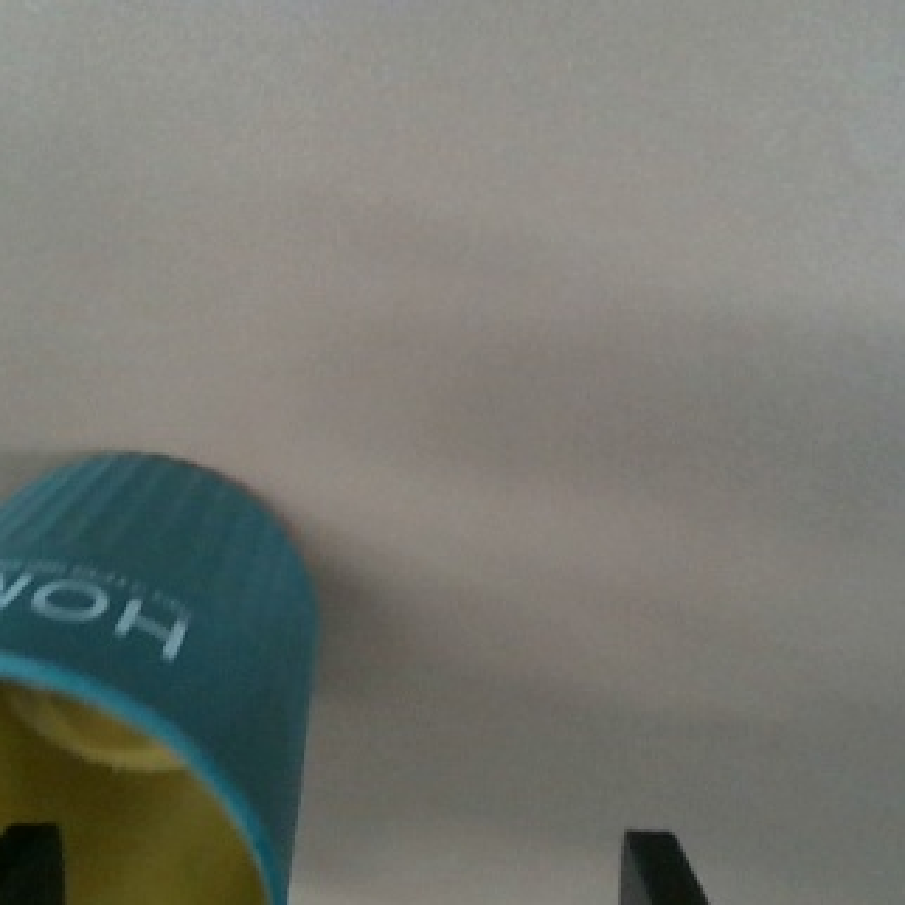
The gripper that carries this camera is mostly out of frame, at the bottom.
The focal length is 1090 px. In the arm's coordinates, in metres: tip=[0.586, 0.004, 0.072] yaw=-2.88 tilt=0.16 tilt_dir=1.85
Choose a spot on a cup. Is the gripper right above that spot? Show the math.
Cup: pixel (94, 670)
Where the gripper would land: (368, 648)
Error right in the picture ≈ -0.031 m
Error up in the picture ≈ 0.040 m (measured parallel to the ground, though from here the point appears below the landing spot)
Picture right, in the arm's axes = (cos(yaw), sin(yaw)) = (cos(-2.88), sin(-2.88)) = (-0.966, -0.259)
Picture up, in the arm's axes = (-sin(yaw), cos(yaw)) = (0.259, -0.966)
Move = error right · picture right + error up · picture up = -0.031 · (-0.966, -0.259) + 0.040 · (0.259, -0.966) = (0.040, -0.031) m
New position = tip + move = (0.586, 0.004) + (0.040, -0.031) = (0.626, -0.027) m
Distance to move = √(0.040² + (-0.031)²) = 0.051 m
Lined up (within 0.02 m)? 0.051 ≥ 0.02, so no
